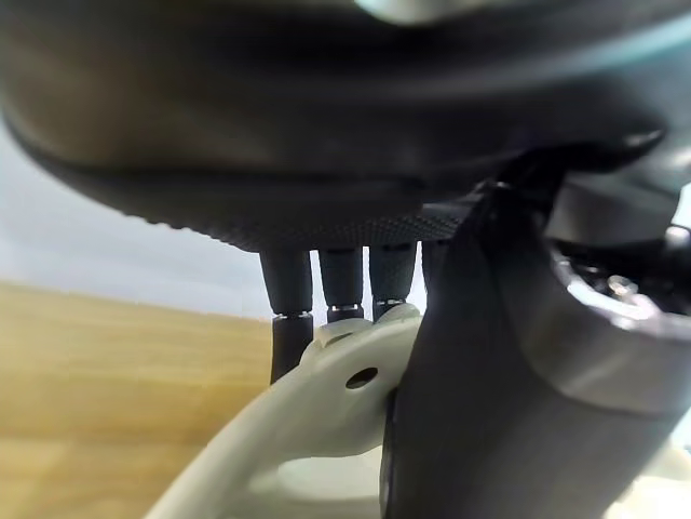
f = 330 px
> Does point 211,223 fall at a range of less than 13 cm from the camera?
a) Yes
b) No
a
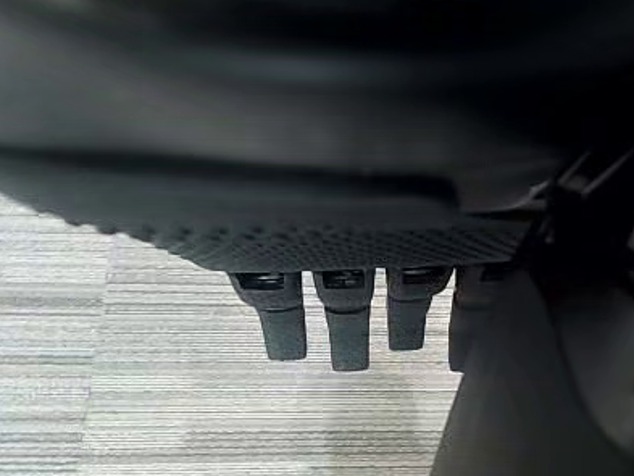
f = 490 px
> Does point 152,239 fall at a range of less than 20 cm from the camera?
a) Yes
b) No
a
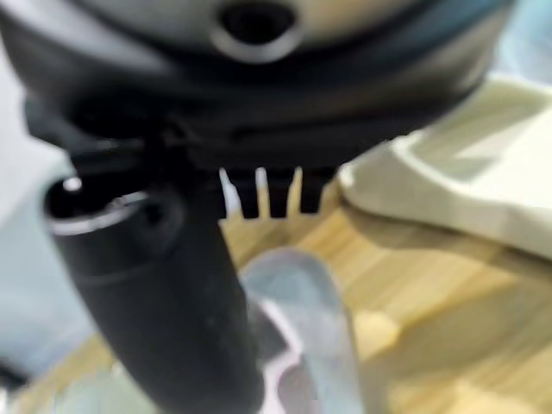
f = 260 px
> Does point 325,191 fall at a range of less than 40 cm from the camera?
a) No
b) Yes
b
